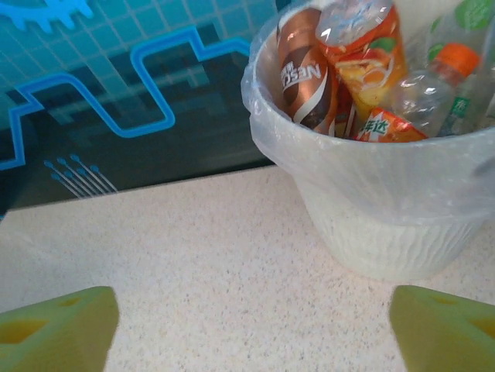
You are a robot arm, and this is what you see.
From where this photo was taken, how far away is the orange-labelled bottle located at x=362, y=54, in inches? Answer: Roughly 9.6 inches.
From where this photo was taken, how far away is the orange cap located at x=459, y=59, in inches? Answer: Roughly 9.4 inches.
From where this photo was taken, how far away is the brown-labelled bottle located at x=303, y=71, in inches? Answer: Roughly 11.2 inches.
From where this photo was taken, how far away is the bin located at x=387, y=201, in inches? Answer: Roughly 9.0 inches.
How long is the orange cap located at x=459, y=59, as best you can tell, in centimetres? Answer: Estimated 2.9 centimetres.
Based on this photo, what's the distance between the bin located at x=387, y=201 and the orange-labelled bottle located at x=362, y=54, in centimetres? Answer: Straight line: 12.0 centimetres.
